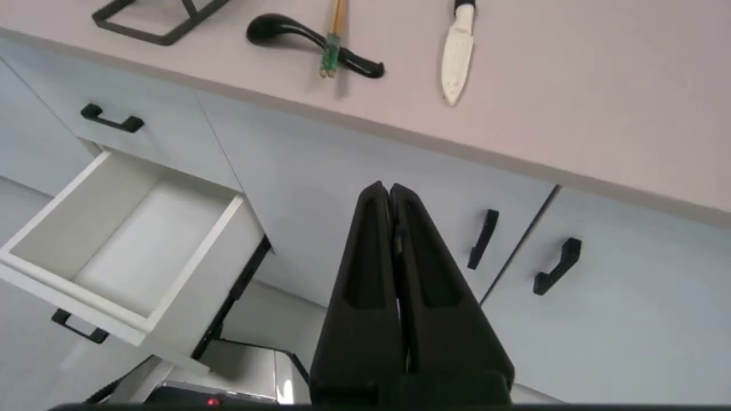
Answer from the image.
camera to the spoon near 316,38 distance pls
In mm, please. 338 mm
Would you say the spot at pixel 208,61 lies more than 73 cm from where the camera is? No
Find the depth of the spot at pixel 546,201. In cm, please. 31.4 cm
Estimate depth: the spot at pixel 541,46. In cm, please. 34.8 cm
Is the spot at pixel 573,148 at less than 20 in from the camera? Yes
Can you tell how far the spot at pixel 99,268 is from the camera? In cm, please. 67.7 cm
